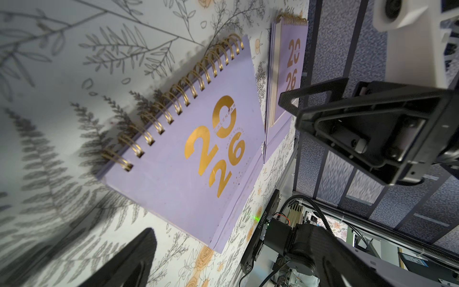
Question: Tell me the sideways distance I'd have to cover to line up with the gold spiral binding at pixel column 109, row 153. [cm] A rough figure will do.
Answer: left: 7 centimetres

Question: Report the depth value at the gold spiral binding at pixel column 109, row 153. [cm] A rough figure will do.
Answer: ~9 centimetres

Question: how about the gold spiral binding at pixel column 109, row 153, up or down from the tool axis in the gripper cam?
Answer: up

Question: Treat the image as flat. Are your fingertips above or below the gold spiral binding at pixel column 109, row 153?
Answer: below

